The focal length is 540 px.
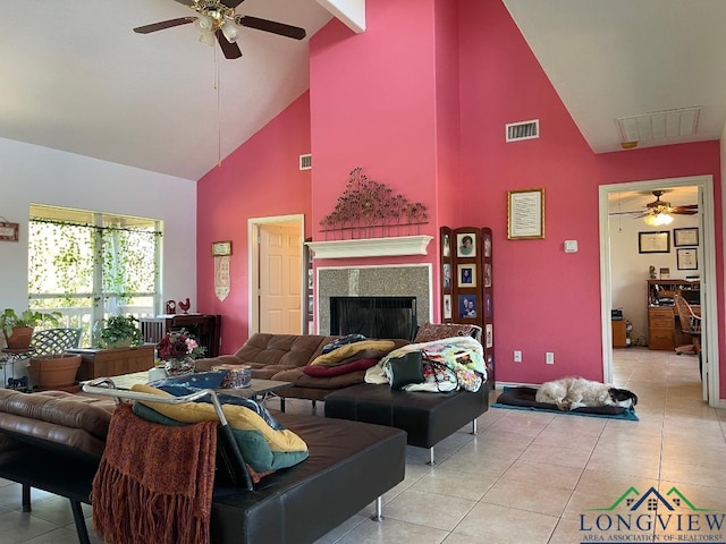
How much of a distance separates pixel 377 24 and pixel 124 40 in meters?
2.61

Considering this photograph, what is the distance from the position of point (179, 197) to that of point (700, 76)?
21.4 ft

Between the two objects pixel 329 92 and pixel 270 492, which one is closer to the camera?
pixel 270 492

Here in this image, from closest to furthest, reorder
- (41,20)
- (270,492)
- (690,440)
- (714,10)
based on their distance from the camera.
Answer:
(270,492)
(714,10)
(690,440)
(41,20)

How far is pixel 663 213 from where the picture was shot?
797cm

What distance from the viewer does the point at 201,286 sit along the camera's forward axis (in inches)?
314

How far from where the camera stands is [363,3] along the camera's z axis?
19.4 feet

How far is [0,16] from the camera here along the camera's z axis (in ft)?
14.9

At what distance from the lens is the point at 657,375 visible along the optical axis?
21.0 ft

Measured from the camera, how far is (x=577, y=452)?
11.8ft

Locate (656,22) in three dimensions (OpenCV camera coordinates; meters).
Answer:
(1.51, -1.28, 2.75)

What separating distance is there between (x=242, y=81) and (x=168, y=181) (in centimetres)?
201

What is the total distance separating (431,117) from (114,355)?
4026 millimetres

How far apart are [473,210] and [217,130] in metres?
3.61

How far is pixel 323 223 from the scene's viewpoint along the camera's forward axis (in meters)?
6.14

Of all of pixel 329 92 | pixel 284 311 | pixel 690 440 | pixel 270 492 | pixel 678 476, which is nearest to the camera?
pixel 270 492

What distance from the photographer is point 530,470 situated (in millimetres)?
3258

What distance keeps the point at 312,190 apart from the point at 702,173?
3.97m

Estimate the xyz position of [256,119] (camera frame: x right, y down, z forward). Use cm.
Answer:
(-145, -209, 734)

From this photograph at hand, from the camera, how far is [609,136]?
480 cm

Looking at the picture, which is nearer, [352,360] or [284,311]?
[352,360]

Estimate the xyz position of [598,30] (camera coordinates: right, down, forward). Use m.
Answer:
(1.26, -1.30, 2.87)

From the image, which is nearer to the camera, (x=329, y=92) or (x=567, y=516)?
(x=567, y=516)
